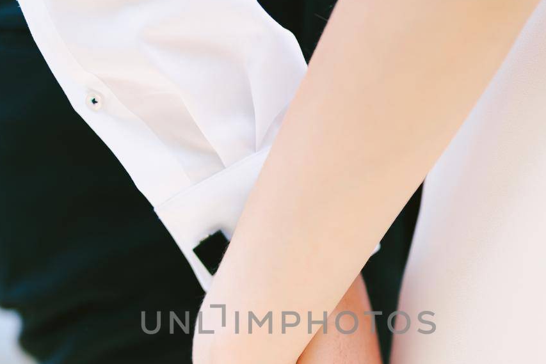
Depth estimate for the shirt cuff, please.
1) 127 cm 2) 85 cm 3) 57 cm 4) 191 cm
3
